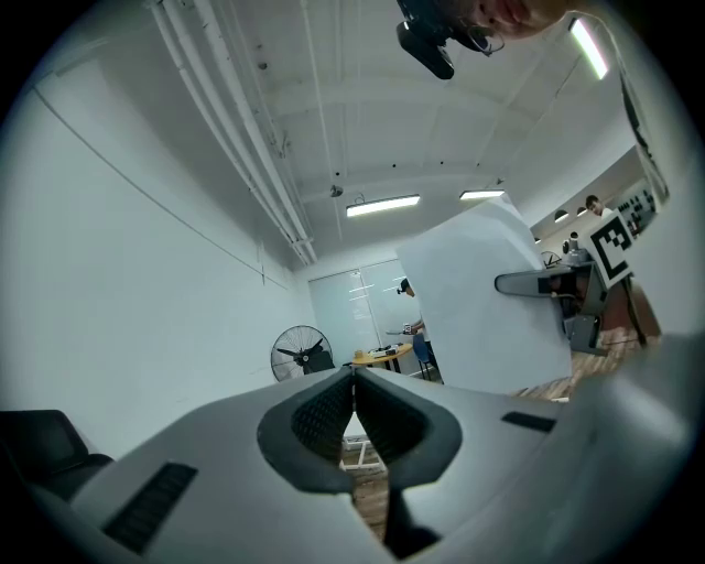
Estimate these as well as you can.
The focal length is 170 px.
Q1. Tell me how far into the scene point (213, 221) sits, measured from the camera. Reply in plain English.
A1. 3.8 ft.

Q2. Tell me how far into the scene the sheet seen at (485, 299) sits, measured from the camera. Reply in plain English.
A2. 0.7 ft.

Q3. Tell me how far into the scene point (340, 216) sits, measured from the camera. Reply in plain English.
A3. 11.5 ft.

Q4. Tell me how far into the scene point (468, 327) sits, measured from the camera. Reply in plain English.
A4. 0.7 ft.

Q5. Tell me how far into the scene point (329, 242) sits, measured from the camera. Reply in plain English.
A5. 11.9 ft.

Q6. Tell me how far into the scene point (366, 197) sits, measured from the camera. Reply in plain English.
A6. 10.2 ft.

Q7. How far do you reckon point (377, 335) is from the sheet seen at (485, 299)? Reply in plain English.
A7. Approximately 10.4 ft.

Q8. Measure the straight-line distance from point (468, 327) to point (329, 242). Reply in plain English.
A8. Just about 11.9 ft.

